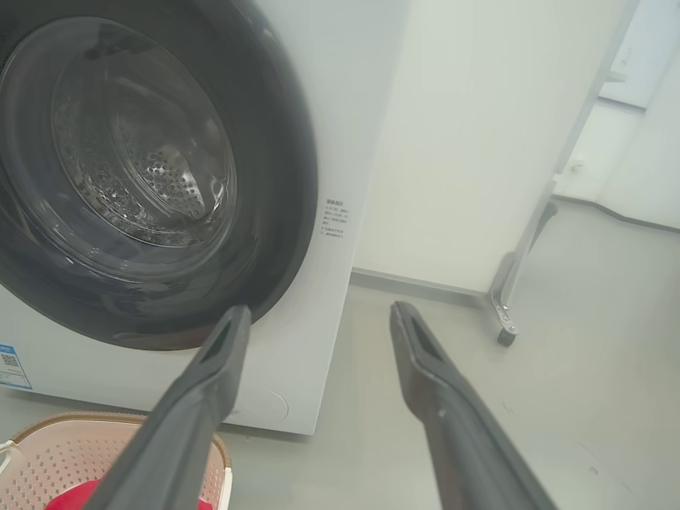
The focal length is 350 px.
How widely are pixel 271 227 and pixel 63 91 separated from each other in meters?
0.28

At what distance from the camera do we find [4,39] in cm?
31.5

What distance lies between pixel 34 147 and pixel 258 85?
0.30m

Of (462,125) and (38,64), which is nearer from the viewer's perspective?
(38,64)

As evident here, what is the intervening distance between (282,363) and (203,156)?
30.9cm

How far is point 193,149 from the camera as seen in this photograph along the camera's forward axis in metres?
0.42

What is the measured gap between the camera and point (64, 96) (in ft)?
1.23

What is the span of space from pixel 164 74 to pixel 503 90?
0.79 metres

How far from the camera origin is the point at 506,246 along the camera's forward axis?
107.5 centimetres

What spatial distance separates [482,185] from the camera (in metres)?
0.99

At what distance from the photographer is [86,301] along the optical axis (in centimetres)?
45.8

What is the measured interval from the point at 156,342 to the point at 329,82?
1.284 ft

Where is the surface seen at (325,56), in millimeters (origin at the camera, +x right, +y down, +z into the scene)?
(-15, -186, 340)

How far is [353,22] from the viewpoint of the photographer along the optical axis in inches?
13.10

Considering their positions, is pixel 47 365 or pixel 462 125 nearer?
pixel 47 365

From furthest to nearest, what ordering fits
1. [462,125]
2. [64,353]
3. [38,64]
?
[462,125] → [64,353] → [38,64]

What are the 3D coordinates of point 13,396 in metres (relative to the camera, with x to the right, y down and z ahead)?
(-0.583, 0.250, 0.551)

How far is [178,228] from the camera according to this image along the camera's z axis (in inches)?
18.38

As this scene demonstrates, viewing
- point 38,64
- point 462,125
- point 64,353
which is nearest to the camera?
point 38,64

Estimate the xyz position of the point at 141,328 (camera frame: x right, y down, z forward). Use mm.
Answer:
(-276, 101, 459)

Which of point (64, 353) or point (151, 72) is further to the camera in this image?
point (64, 353)

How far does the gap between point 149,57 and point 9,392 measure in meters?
0.63

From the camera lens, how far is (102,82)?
1.218 ft
